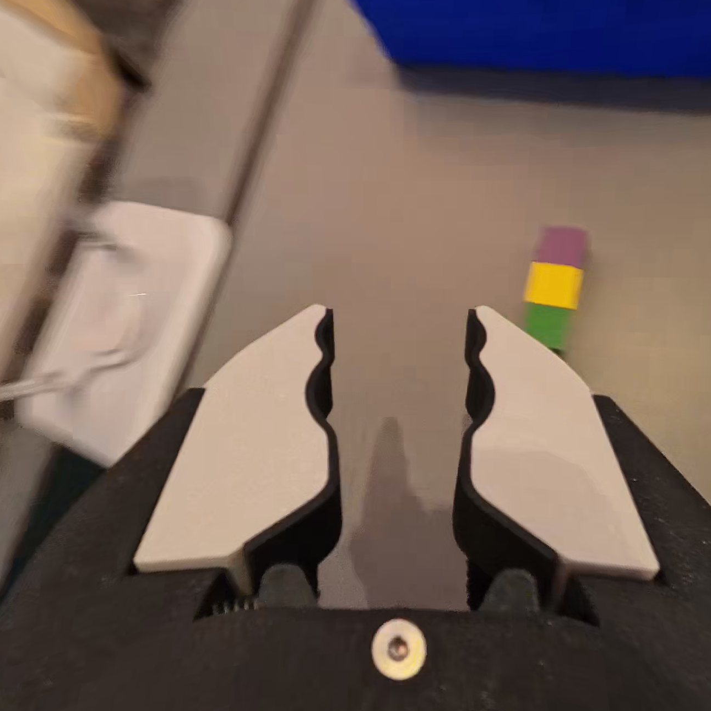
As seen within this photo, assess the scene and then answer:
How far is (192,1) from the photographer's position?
488 mm

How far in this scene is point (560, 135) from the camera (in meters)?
0.29

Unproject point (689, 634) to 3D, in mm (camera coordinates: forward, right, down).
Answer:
(52, 42, 34)

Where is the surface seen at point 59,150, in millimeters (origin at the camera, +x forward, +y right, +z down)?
(273, -167, -119)

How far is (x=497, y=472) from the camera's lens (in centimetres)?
7.4

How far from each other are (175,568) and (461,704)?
0.04m

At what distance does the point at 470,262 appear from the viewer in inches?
11.76

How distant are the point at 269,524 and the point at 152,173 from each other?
0.48 metres

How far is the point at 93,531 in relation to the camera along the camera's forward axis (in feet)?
0.23

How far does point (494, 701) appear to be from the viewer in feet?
0.15

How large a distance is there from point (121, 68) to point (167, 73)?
0.46m

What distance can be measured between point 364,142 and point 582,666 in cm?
37.2

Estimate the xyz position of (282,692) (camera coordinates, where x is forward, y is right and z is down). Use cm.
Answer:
(4.8, -0.7, 3.5)

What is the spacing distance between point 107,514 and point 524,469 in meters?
0.07

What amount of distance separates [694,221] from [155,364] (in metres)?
0.41

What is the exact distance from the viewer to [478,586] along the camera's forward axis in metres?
0.26

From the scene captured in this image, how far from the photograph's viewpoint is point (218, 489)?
7.5 cm

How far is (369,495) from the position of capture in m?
0.30
